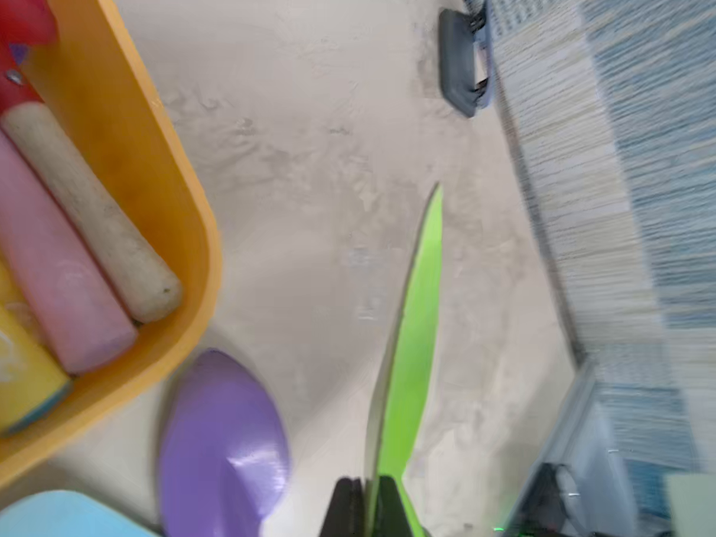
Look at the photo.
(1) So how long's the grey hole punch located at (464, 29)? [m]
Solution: 0.112
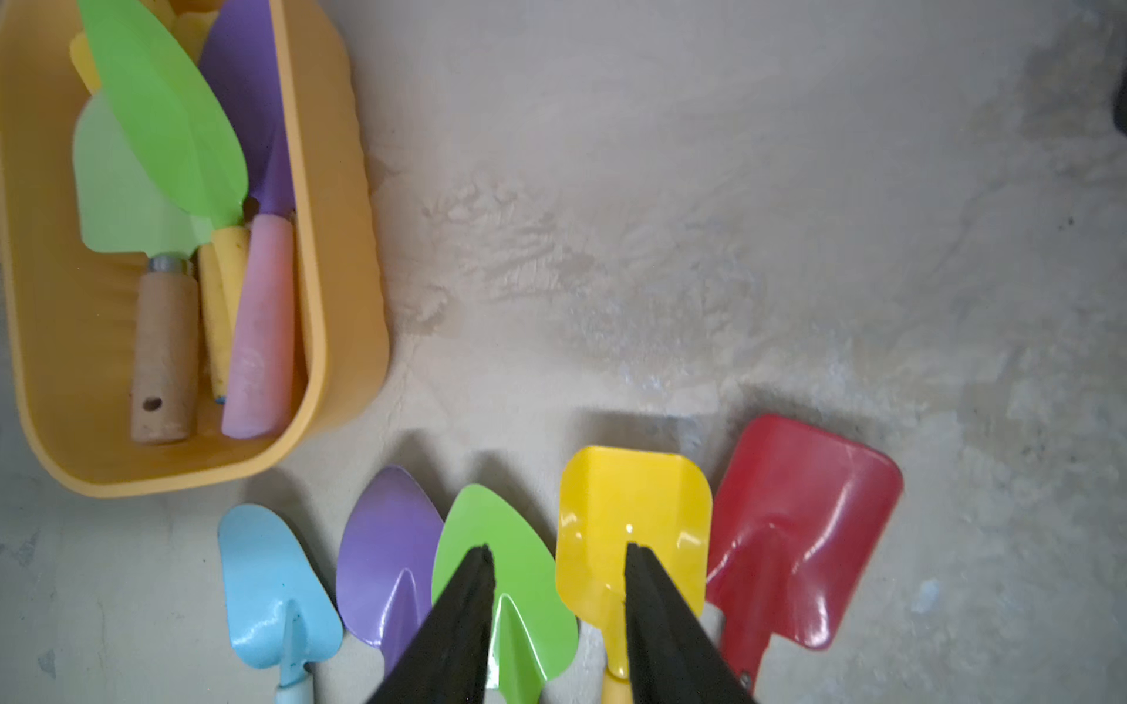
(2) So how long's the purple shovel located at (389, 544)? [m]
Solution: 0.100
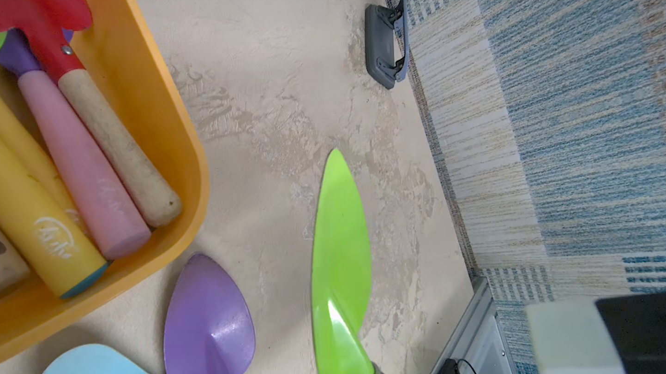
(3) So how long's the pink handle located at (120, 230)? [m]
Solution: 0.103
